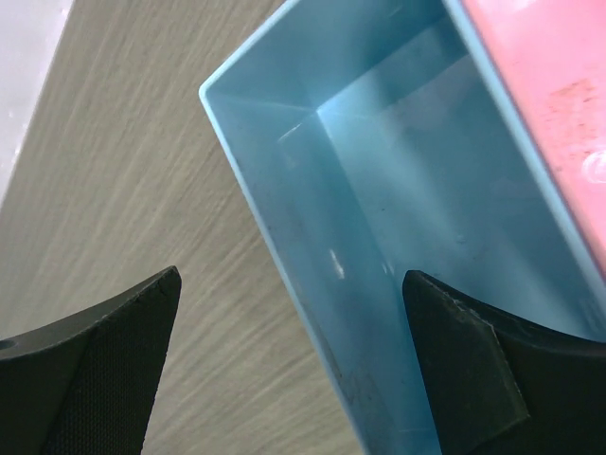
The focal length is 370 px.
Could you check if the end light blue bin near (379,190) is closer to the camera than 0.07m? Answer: no
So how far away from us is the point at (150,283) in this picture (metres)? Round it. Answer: 0.12
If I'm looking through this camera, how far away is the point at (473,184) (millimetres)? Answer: 147
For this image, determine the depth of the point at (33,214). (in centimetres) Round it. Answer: 33
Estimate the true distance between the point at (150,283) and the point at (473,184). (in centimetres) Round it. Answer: 13
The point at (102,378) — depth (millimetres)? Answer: 89
